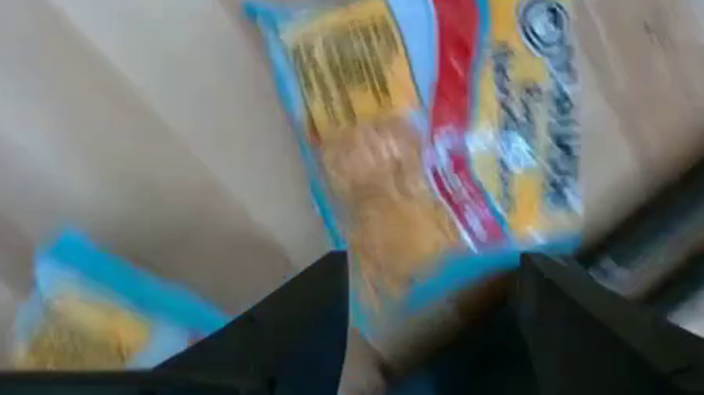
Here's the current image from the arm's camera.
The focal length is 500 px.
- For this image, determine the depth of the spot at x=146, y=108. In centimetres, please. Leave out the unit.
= 19.2
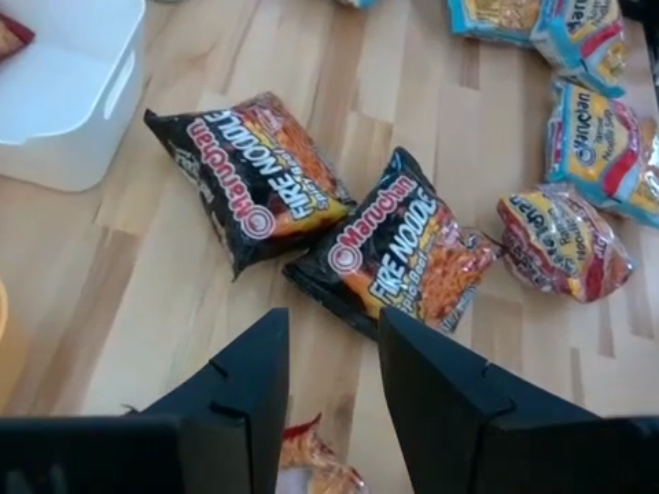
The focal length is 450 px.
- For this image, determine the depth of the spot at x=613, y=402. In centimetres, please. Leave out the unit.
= 37.8
